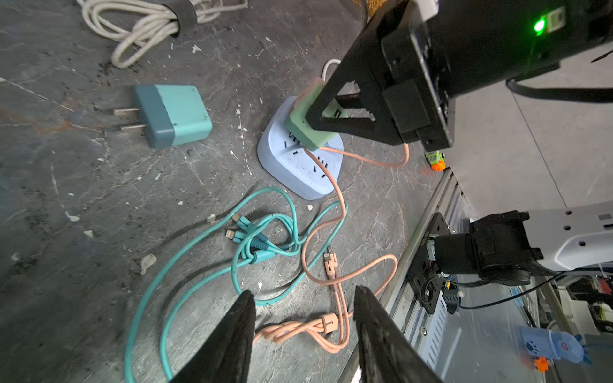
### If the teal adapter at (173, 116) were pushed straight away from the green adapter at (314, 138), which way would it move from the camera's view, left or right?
left

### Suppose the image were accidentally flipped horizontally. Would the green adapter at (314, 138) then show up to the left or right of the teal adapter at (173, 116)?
left

